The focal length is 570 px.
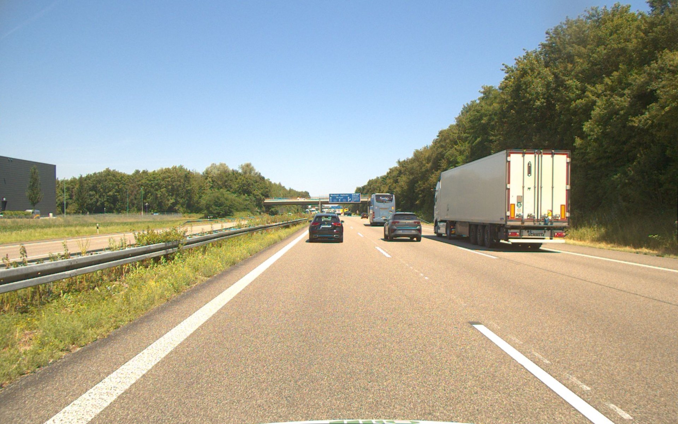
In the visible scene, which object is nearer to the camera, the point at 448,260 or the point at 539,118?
the point at 448,260

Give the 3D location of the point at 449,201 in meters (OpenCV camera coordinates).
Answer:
(6.31, -0.41, 34.28)

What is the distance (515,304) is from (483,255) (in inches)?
439

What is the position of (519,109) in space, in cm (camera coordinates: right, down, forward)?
(1501, -808, 4897)

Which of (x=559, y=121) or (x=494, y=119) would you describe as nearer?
(x=559, y=121)

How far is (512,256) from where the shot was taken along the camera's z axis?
20.5 m

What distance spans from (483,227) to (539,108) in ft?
77.5

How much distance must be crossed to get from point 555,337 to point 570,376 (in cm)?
183

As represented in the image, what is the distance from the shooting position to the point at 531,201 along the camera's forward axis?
22150 millimetres

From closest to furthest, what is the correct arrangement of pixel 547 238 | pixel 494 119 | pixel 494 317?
pixel 494 317 < pixel 547 238 < pixel 494 119

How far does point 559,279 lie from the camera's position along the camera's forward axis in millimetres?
13366

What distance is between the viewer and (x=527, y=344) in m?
6.71

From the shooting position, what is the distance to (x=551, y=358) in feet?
20.2

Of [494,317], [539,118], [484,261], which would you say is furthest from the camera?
[539,118]

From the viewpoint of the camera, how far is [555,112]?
4715 cm

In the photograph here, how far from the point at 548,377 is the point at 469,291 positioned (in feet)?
19.5

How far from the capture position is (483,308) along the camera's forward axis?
929cm

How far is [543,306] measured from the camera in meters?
9.58

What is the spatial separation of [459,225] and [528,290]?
21.3 metres

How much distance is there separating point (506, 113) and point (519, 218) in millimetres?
41526

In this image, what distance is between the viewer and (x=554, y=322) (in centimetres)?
816

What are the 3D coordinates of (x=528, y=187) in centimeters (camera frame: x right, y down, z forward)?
(712, -80, 2212)

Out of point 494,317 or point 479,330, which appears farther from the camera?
point 494,317
